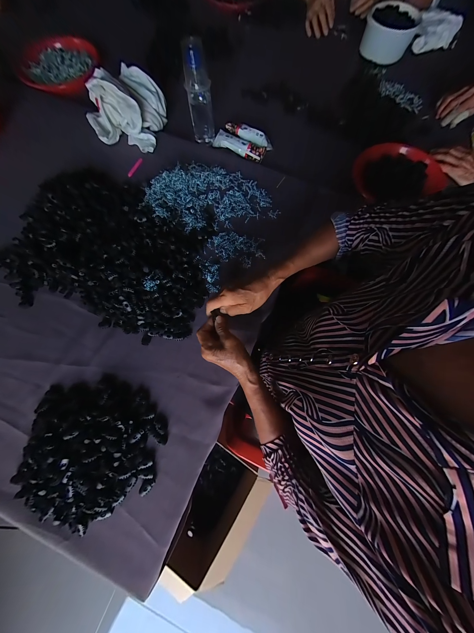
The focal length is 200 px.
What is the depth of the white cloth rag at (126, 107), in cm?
53.8
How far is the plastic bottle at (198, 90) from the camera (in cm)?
50.6
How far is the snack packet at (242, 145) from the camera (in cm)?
56.2
